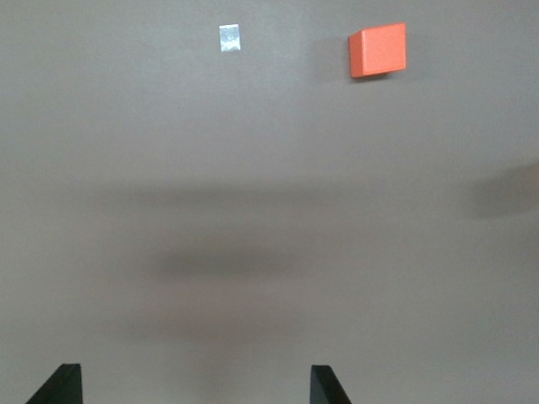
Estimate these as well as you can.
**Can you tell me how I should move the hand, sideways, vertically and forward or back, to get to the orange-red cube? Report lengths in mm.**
Getting the fingertips onto the orange-red cube requires moving 188 millimeters right, 242 millimeters up and 301 millimeters forward.

